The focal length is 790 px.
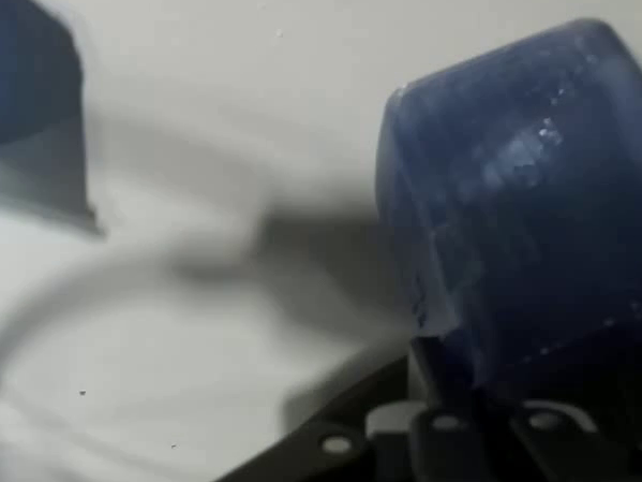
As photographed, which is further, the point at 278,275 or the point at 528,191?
the point at 278,275

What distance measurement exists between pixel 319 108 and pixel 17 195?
0.270ft

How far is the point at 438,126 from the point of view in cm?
17.4

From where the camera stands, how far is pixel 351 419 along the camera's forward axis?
26.3 cm

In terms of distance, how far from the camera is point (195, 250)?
0.23m

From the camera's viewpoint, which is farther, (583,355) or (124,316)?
(124,316)

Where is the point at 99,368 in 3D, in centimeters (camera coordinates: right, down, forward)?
(-6.8, 3.9, 23.8)

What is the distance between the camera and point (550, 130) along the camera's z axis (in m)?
0.17

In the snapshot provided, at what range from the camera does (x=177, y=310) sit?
234 millimetres

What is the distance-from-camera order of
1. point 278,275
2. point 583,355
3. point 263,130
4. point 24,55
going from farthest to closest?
1. point 278,275
2. point 263,130
3. point 24,55
4. point 583,355

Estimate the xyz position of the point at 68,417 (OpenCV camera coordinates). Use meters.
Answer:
(-0.080, 0.056, 0.245)

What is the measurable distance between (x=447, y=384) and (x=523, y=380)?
0.047 ft

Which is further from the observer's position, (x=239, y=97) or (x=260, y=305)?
(x=260, y=305)

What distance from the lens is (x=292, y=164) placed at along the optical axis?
21.8 cm

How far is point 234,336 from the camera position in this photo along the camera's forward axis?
0.24m

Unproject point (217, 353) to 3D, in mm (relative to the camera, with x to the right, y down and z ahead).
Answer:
(-33, 36, 245)

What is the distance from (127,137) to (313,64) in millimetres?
52

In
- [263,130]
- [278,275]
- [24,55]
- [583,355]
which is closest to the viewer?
[583,355]

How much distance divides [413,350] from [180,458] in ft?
0.44

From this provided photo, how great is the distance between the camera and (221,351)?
246 millimetres

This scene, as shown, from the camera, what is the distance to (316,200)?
226 mm

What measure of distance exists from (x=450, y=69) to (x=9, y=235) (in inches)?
4.80

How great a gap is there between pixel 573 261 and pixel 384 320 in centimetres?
10.6
